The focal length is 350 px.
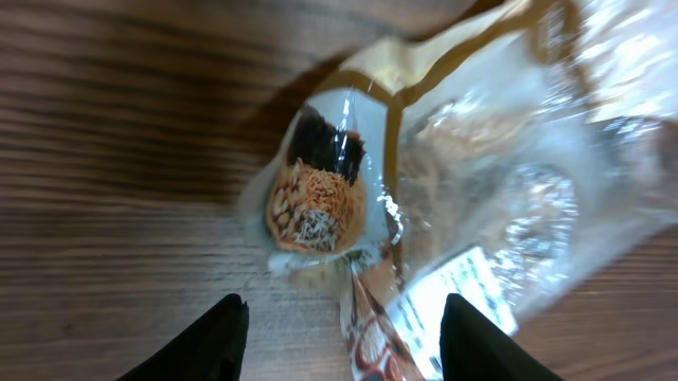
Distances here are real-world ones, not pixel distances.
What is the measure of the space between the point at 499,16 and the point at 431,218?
68 mm

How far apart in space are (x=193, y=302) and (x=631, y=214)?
192 millimetres

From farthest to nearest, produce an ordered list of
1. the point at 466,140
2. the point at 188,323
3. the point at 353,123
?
the point at 188,323 > the point at 466,140 > the point at 353,123

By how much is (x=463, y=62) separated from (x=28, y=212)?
14.2 centimetres

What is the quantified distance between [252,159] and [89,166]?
50mm

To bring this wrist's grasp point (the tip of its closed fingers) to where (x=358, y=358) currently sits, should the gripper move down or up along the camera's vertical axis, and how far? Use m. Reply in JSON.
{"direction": "down", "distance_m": 0.022}

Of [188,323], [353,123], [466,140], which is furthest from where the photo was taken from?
[188,323]

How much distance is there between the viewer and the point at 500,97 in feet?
0.354

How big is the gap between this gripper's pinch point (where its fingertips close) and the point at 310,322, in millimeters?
59

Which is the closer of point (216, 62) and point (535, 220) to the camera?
point (216, 62)

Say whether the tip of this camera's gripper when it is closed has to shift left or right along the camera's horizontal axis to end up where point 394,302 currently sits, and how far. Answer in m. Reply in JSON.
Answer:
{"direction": "right", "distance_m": 0.018}

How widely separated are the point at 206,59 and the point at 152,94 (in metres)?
0.020

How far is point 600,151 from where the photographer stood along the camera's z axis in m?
0.130

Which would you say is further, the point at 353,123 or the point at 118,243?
the point at 118,243

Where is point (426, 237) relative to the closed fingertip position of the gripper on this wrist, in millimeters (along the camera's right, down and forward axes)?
(29, -19, 17)

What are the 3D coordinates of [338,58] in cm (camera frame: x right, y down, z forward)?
(-0.1, -4.4, 11.4)

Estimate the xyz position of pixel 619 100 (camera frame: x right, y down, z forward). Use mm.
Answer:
(100, -33, 122)

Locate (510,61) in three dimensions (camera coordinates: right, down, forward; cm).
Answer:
(5.2, -4.0, 10.5)

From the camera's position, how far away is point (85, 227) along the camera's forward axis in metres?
0.113

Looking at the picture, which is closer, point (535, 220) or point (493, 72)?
point (493, 72)

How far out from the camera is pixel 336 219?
0.093 metres

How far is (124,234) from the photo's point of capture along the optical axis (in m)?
0.117

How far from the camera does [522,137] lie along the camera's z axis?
0.116m

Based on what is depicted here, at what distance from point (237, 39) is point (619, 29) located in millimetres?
124

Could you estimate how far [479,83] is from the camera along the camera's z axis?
104 mm

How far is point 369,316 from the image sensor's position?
11.1 cm

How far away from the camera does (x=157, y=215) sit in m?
0.117
